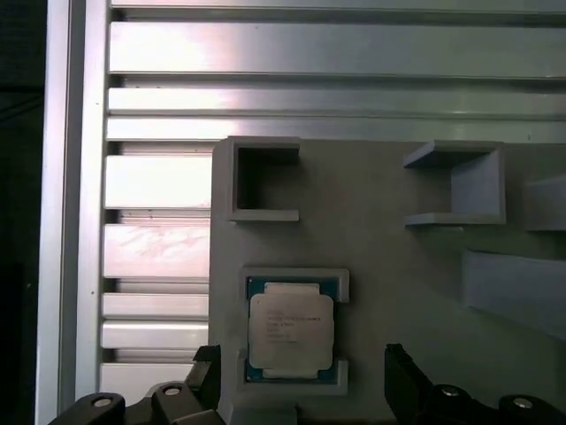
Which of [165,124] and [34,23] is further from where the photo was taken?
[34,23]

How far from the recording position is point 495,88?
0.207 metres

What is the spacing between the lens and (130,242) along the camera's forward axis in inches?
7.96

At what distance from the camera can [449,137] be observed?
0.674 ft

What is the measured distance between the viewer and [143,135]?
20.5 centimetres

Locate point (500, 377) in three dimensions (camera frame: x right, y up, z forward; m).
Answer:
(0.122, -0.090, 0.193)

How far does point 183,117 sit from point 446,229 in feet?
0.537

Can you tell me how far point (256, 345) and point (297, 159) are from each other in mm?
99

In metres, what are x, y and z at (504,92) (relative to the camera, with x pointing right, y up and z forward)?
(0.133, 0.074, 0.207)

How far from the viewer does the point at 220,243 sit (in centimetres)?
19.5

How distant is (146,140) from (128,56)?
5.1 cm

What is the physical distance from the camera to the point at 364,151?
0.198 m

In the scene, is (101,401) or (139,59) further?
(139,59)

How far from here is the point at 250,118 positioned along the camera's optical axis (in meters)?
0.206

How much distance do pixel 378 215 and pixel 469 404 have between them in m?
0.110

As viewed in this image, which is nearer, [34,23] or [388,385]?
[388,385]

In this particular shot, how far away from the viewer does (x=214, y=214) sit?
0.196 meters
